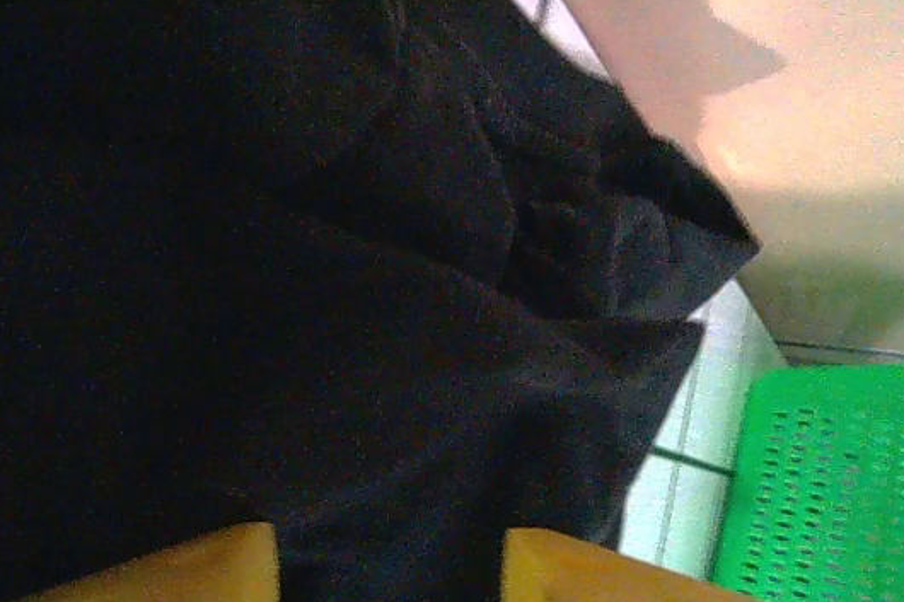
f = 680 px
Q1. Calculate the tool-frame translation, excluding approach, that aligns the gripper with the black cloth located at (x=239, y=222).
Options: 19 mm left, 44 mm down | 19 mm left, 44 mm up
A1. 19 mm left, 44 mm up

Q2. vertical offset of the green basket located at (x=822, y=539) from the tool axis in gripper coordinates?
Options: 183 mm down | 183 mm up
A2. 183 mm down

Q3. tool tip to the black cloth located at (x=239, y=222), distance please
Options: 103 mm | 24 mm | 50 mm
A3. 50 mm

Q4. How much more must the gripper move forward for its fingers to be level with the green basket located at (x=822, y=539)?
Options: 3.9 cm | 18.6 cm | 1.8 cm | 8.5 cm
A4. 18.6 cm

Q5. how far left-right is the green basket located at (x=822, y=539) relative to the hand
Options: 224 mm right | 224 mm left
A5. 224 mm right

